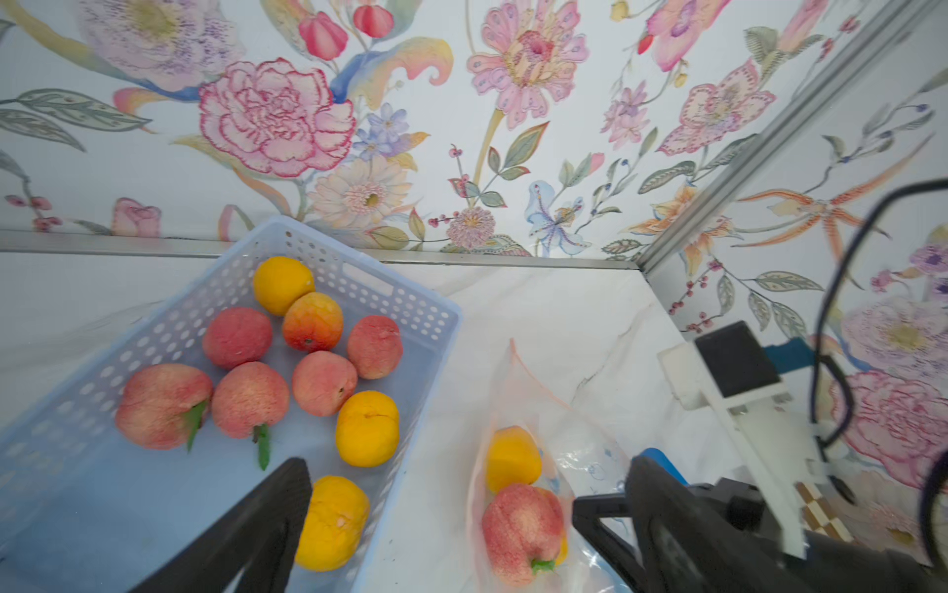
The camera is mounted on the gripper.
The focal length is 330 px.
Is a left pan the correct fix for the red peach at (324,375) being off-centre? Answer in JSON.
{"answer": "yes"}
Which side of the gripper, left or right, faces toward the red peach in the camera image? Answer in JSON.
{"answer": "left"}
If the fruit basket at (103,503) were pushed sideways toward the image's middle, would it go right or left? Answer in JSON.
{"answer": "right"}
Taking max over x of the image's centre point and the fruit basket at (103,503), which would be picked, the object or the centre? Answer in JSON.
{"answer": "the centre"}
